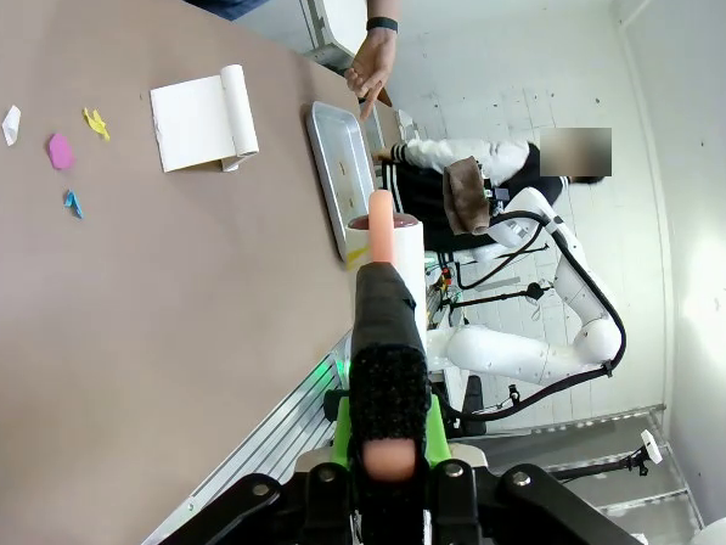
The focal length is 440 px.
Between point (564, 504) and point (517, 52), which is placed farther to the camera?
point (517, 52)

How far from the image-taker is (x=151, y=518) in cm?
34.4

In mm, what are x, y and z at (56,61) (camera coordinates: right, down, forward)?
(-292, -204, 316)

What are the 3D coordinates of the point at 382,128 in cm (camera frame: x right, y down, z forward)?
(10.1, -73.5, 217.4)

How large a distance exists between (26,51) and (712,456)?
4.084m

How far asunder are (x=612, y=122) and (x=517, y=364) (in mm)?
3142

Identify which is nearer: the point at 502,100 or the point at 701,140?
the point at 701,140

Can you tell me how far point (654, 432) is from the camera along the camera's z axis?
11.134 ft

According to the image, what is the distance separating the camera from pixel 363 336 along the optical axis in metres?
0.114

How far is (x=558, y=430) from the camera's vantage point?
389.7 cm

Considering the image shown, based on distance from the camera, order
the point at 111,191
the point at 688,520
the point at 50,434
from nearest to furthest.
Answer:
the point at 50,434 < the point at 111,191 < the point at 688,520

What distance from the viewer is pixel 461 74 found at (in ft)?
11.348

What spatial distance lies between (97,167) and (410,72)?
367.4cm

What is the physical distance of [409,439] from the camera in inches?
3.98

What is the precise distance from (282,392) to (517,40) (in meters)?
3.673

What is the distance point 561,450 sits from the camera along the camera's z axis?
3.585 metres

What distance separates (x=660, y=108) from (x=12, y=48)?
3784 millimetres

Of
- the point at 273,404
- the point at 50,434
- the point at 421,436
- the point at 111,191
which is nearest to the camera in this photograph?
the point at 421,436

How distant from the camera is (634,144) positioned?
10.333 feet

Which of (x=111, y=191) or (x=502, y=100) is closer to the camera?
(x=111, y=191)

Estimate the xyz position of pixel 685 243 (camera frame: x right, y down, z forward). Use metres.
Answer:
(2.550, -0.235, 2.844)

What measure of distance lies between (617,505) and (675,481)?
0.575m

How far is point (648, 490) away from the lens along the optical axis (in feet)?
8.835
